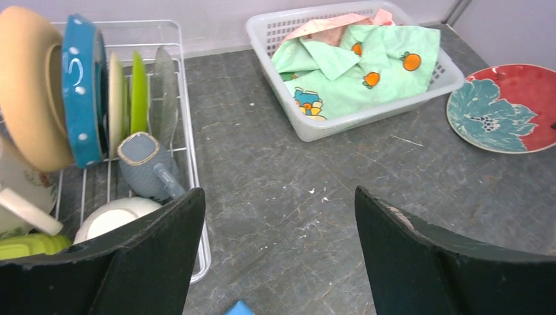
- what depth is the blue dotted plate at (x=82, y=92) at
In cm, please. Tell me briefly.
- The blue dotted plate at (x=82, y=92) has a depth from the camera of 29.4 centimeters.
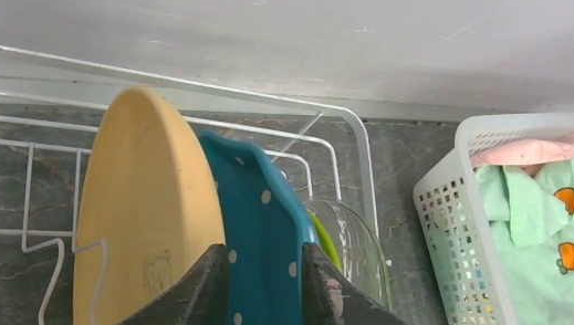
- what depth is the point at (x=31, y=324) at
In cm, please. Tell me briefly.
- The point at (x=31, y=324) has a depth from the camera of 30.5 centimeters.
